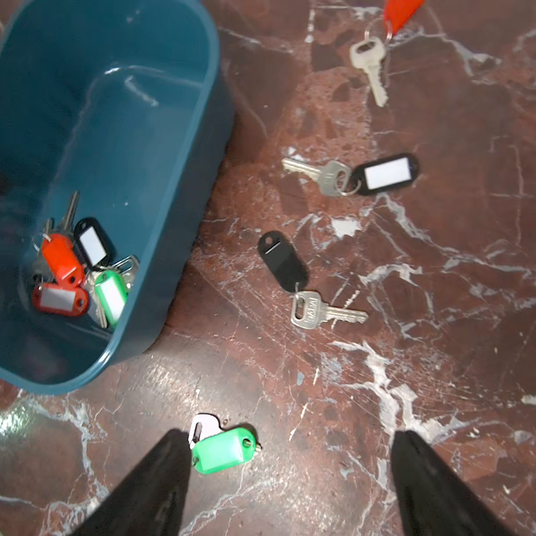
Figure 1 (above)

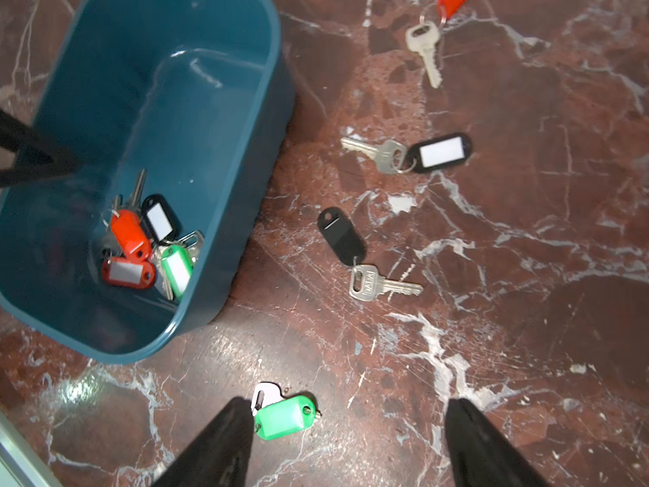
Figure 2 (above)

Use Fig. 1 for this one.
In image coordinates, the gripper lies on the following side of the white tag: left.
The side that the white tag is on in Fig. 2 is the right.
